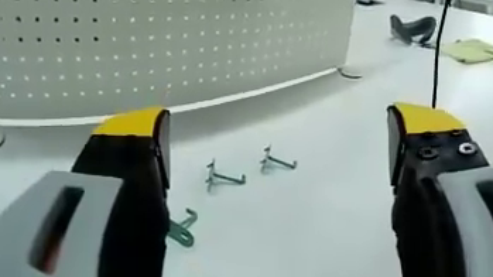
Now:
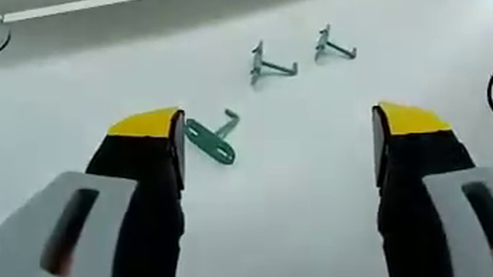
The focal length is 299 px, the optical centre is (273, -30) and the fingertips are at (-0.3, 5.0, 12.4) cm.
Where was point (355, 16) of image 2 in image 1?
[297, 135]
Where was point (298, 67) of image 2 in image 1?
[246, 177]
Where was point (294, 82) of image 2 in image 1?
[243, 190]
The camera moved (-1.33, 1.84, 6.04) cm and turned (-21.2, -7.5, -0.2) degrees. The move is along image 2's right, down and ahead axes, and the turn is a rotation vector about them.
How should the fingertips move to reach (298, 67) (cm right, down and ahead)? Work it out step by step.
Same point in image 1: (246, 177)
Lens distortion: too large to triangulate
Depth by eye ≈ 27.6 cm
Right of the camera ≈ 2.4 cm
Down from the camera ≈ 9.3 cm
From the fingertips = (right, down, depth) − fingertips = (2.4, 9.3, 27.6) − (-0.3, 5.0, 12.4) = (2.7, 4.3, 15.2) cm
Between the fingers? no
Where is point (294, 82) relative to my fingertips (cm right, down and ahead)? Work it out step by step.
Same point in image 1: (243, 190)
Lens distortion: too large to triangulate
Depth by eye ≈ 25.8 cm
Right of the camera ≈ 1.9 cm
Down from the camera ≈ 10.2 cm
From the fingertips = (right, down, depth) − fingertips = (1.9, 10.2, 25.8) − (-0.3, 5.0, 12.4) = (2.2, 5.2, 13.4) cm
Between the fingers? no
